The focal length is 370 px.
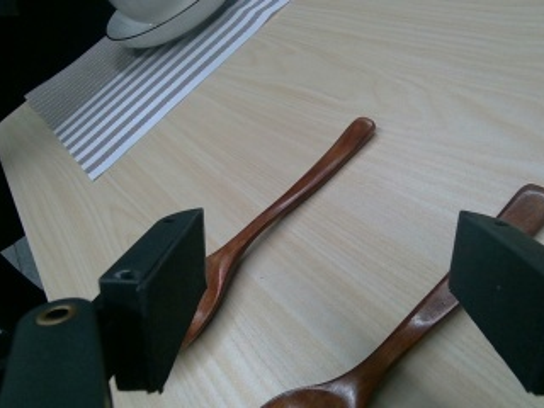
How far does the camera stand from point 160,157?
0.296 m

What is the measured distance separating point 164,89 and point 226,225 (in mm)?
203

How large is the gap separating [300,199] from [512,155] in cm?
10.6

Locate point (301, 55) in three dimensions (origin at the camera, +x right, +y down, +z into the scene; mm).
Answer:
(24, -120, 296)

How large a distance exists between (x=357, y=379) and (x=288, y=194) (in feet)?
0.335

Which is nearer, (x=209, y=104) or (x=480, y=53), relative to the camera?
(x=480, y=53)

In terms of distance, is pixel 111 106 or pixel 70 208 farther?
pixel 111 106

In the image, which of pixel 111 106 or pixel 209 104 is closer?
pixel 209 104

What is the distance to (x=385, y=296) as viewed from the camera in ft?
0.514

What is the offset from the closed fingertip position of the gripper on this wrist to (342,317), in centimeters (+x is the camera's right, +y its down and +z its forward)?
(1.6, 4.3, 4.8)

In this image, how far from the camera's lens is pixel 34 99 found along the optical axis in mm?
517

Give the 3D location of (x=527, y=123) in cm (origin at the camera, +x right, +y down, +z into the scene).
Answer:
(12.5, -4.0, 17.3)

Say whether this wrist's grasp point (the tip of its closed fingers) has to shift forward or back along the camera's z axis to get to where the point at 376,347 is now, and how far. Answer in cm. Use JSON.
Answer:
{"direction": "forward", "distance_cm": 3.5}

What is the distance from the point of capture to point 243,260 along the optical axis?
201 millimetres

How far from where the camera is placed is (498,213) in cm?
15.5

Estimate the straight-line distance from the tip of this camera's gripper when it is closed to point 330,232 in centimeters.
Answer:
7.8

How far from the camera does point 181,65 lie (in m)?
0.379

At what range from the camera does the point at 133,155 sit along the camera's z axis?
1.037 ft

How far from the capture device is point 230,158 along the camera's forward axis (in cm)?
25.7

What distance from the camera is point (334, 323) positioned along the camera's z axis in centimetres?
16.0

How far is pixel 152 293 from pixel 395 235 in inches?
5.09

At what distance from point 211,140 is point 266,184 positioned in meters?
0.076

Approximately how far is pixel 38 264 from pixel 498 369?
0.299 metres

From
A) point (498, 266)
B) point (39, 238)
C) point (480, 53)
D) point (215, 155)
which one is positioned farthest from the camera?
point (39, 238)

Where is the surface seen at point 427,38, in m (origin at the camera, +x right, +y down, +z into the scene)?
(0.104, -0.111, 0.241)

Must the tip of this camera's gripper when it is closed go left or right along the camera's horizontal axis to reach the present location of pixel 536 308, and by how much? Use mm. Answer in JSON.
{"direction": "right", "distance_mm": 34}

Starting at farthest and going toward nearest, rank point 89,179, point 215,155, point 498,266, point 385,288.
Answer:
point 89,179 > point 215,155 > point 385,288 > point 498,266
